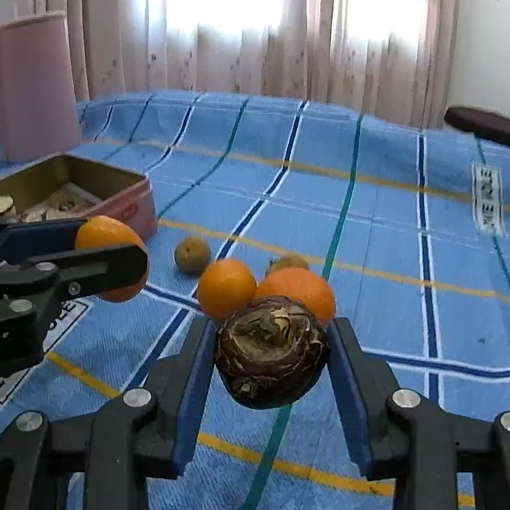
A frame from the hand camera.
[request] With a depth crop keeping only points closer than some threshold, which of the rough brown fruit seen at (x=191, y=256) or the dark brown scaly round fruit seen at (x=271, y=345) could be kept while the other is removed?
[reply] The dark brown scaly round fruit.
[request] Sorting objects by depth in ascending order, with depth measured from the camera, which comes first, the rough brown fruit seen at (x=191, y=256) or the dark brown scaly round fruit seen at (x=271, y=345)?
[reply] The dark brown scaly round fruit.
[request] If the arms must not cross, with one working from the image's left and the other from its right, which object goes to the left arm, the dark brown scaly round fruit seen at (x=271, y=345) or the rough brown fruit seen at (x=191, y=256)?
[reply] The rough brown fruit.
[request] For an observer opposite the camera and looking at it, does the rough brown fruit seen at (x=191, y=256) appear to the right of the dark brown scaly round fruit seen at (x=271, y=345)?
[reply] Yes.
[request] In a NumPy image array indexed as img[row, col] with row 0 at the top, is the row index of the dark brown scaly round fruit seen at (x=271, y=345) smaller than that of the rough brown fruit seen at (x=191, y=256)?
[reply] No.
